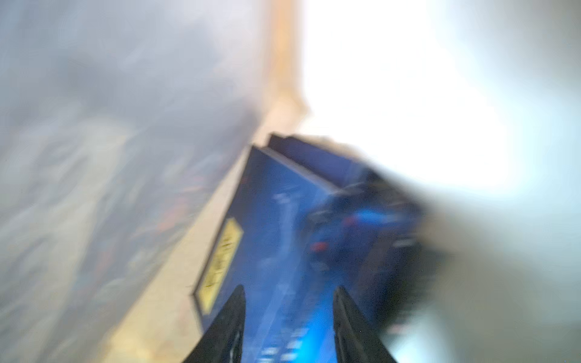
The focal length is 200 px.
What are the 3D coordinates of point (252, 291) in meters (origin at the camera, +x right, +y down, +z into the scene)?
(-0.026, 0.076, 0.147)

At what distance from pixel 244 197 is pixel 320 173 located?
8.4 cm

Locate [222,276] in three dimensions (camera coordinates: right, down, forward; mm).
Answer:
(-59, 80, 181)

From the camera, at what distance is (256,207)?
171 millimetres

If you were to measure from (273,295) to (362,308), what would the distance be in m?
0.055

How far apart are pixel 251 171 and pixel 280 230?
68mm

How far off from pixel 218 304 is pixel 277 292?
0.077m

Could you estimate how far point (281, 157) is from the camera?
6.59 inches

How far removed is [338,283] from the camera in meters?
0.117

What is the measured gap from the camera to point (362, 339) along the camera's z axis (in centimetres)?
6.4

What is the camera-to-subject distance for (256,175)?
18.2cm

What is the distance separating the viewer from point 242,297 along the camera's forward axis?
0.285 ft

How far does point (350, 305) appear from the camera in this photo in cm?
7.9

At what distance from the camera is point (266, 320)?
0.132m

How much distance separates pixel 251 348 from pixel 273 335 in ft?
0.078

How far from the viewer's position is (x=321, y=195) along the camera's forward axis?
0.122m

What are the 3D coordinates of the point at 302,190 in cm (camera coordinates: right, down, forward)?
(0.9, 0.7, 13.5)
